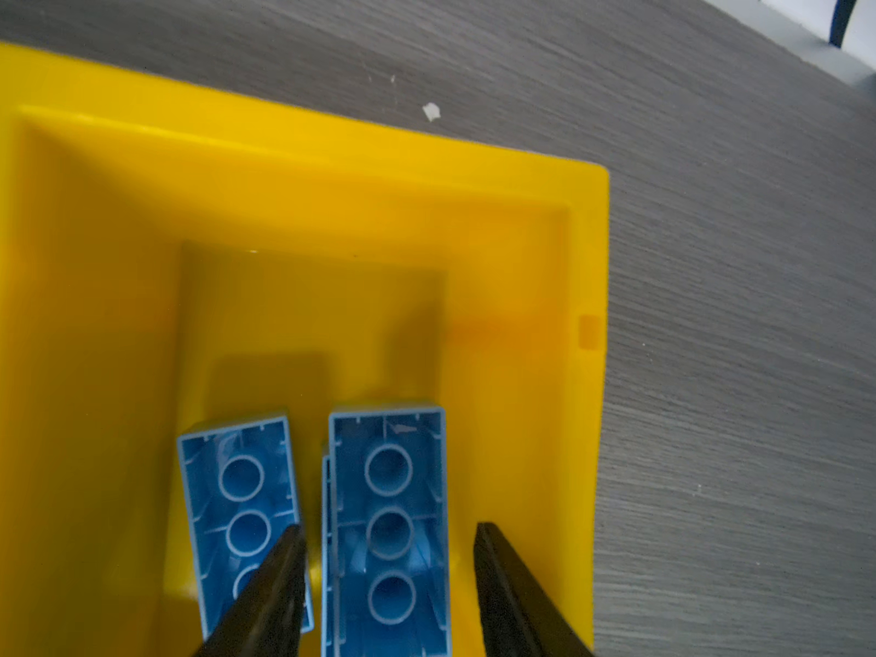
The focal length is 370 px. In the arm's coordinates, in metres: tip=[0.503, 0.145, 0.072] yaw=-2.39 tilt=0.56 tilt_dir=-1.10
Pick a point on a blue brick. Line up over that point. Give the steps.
Blue brick: at (387, 472)
Where the gripper would land: (388, 532)
Gap right in the image: about 0.001 m
Gap up in the image: about 0.014 m
Image right, in the arm's axes = (cos(yaw), sin(yaw)) = (cos(-2.39), sin(-2.39)) = (-0.731, -0.683)
Image up, in the arm's axes = (-sin(yaw), cos(yaw)) = (0.683, -0.731)
Move = gap right * image right + gap up * image up = 0.001 * (-0.731, -0.683) + 0.014 * (0.683, -0.731) = (0.009, -0.011) m
Target = tip + move = (0.503, 0.145) + (0.009, -0.011) = (0.512, 0.134) m
Distance to move = sqrt(0.009^2 + (-0.011)^2) = 0.014 m
Lined up before moving (within 0.02 m)? 0.014 < 0.02, so yes
